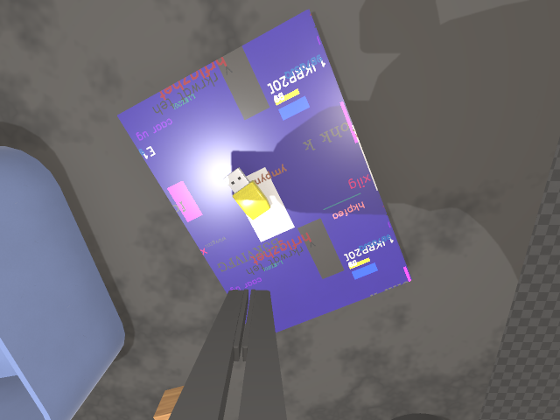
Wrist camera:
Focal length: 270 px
Between the point at (87, 286) and the book seen at (292, 161), the lens is nearest to the book seen at (292, 161).
The real-world distance between the book seen at (292, 161) and the USB stick seen at (247, 194) is approximately 0.04 m.
Relative to the point at (235, 319), the USB stick seen at (247, 194) is further back by 0.08 m.
The point at (24, 57) and the point at (157, 315) are 0.21 m apart.
In camera coordinates, the point at (49, 260) has a depth of 0.19 m.
The depth of the point at (157, 315) is 0.24 m.
Given the point at (419, 413) and the point at (507, 141), the farther one from the lens is the point at (419, 413).
The scene depth at the point at (24, 57) is 0.18 m.
